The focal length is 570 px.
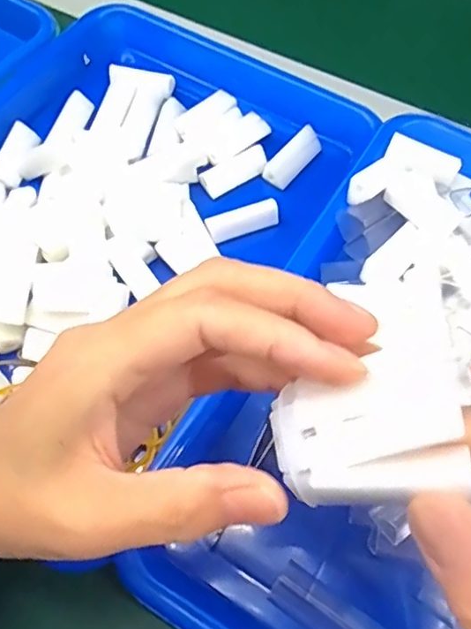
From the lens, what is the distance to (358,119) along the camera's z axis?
0.38 metres

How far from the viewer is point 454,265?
320 mm

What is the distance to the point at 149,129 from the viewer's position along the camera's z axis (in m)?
0.39

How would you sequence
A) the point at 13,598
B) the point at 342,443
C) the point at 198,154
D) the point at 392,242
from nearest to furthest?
1. the point at 342,443
2. the point at 13,598
3. the point at 392,242
4. the point at 198,154

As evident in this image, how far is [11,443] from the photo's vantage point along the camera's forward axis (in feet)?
0.57

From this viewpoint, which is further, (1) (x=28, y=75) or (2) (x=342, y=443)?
(1) (x=28, y=75)

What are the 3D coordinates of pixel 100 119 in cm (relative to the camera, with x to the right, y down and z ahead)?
(-9.5, -13.7, 40.0)

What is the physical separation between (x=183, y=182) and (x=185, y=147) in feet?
0.09

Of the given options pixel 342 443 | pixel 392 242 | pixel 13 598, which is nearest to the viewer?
pixel 342 443

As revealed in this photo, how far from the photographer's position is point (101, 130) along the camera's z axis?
1.293 ft

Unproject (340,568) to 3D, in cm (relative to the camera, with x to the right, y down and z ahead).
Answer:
(5.2, 12.4, 28.0)

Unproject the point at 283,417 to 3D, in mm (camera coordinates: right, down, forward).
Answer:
(15, 31, 175)

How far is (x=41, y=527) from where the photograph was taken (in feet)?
0.56

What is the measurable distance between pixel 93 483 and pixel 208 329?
58mm

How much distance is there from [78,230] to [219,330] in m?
0.21

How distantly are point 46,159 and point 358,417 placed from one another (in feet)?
0.94

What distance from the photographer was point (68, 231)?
13.54 inches

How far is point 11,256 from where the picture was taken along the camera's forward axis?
13.58 inches

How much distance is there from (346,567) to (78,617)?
13.2cm

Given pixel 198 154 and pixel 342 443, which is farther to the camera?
pixel 198 154

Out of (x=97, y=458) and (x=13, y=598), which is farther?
(x=13, y=598)

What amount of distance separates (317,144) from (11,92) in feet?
0.71

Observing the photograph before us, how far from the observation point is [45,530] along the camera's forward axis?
0.557 feet
